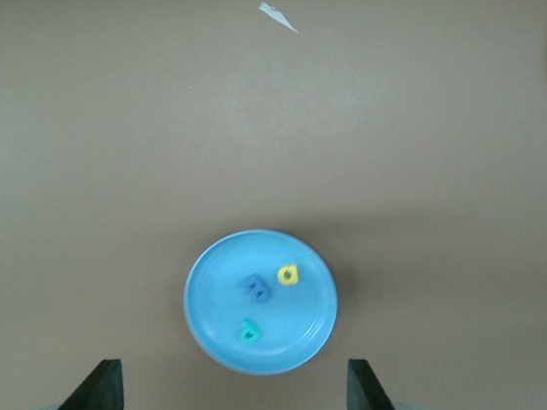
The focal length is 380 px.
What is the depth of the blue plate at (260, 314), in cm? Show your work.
True size: about 19.7 cm
Edge pixels: (184, 302), (336, 302)
Size in the image = 336 - 184 = 152 px
Depth = focal length * true size / size in the image = 380 * 19.7 / 152 = 49.2 cm
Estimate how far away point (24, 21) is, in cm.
48.3
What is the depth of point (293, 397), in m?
0.543
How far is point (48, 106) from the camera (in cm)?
50.0
